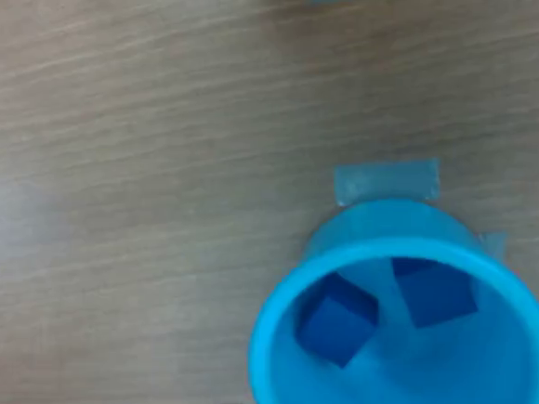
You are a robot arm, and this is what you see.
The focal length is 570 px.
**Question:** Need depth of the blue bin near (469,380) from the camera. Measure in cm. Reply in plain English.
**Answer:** Depth: 22.8 cm.

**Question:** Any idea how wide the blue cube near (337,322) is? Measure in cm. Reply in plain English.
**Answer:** I'd say 2.9 cm.

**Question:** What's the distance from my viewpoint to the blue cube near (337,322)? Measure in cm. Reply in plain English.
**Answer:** Estimated at 23.6 cm.

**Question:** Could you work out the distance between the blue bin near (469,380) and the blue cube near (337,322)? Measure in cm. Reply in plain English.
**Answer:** The distance is about 5.6 cm.

